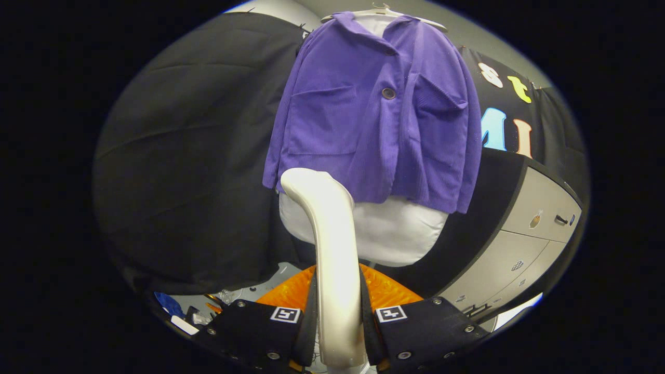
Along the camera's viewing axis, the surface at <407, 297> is 8 cm out.
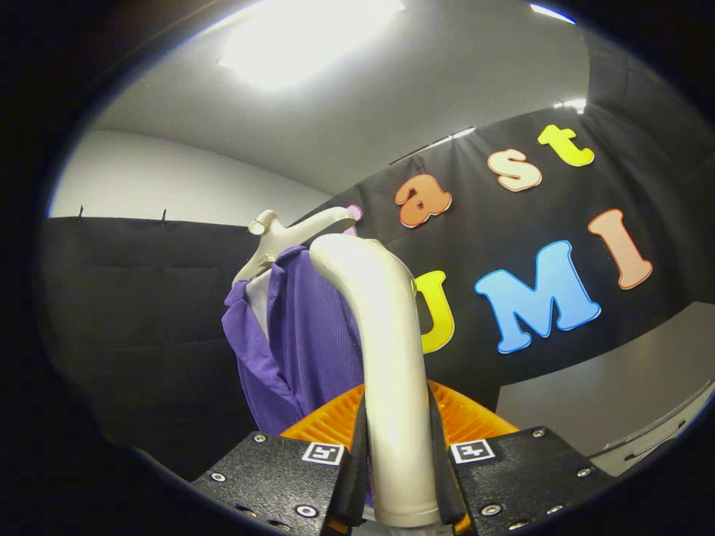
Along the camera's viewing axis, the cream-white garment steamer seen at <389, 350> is 11 cm out.
